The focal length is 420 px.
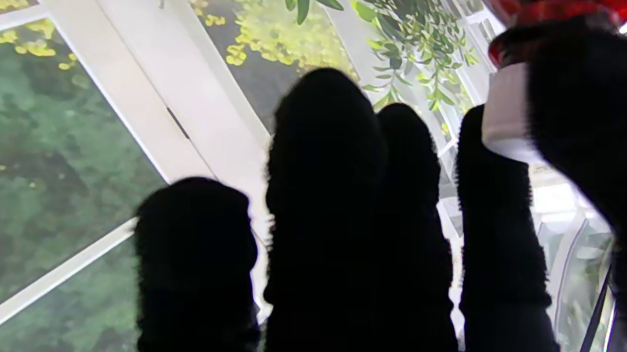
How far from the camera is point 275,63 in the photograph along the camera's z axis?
0.560 metres

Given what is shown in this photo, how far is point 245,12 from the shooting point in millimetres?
540

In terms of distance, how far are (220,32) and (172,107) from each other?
0.361 ft

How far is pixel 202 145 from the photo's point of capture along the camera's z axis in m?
0.499

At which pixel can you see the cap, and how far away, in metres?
(504, 115), 0.087 metres

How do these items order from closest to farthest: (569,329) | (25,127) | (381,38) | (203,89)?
(25,127) → (203,89) → (381,38) → (569,329)

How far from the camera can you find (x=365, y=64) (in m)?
0.661

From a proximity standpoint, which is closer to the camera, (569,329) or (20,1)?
(20,1)

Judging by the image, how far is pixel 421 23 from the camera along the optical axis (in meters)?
0.786

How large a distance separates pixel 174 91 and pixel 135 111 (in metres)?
0.047

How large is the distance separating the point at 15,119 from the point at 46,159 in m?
0.041

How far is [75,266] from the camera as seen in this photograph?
0.421 meters

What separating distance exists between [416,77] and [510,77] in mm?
694

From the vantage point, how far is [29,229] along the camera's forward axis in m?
0.405

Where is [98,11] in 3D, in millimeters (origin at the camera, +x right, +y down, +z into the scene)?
(-208, -164, 452)

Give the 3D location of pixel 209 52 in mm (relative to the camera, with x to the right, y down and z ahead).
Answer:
(-117, -143, 511)

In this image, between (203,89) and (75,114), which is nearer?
(75,114)

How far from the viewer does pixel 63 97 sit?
0.429m
